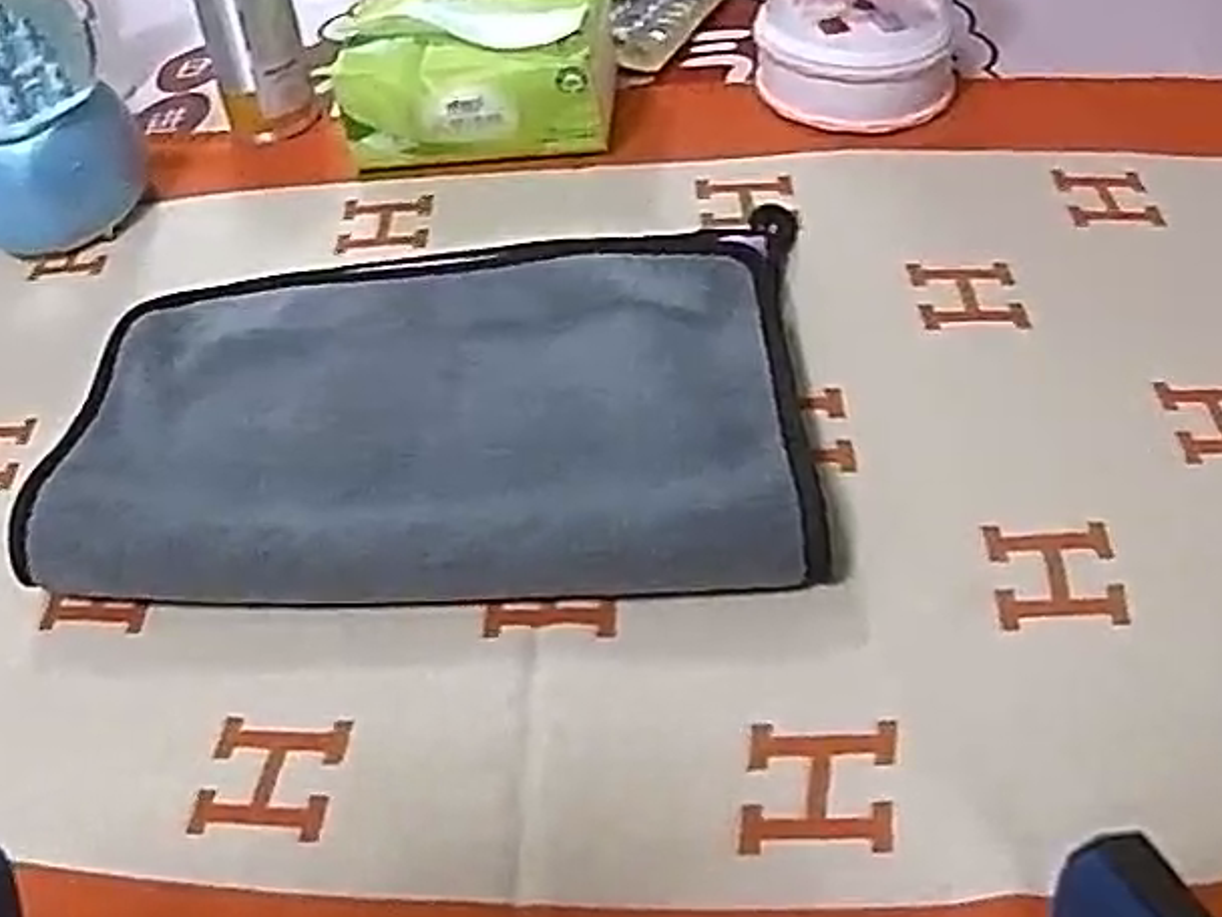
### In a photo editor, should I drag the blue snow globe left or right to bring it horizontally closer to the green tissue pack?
Right

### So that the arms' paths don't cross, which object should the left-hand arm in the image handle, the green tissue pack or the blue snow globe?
The blue snow globe

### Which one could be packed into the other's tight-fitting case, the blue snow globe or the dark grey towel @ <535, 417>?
The blue snow globe

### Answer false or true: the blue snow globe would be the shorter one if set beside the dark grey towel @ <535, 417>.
True

